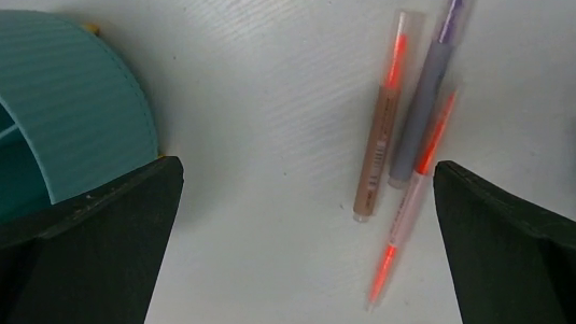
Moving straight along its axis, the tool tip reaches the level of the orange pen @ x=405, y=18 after 8.7 cm.
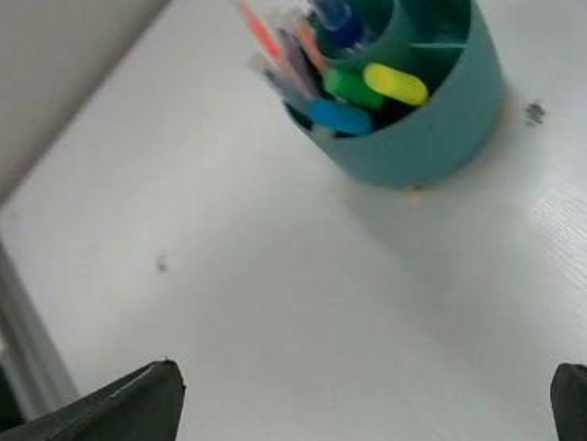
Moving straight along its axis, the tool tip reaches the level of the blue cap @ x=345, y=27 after 29.9 cm.
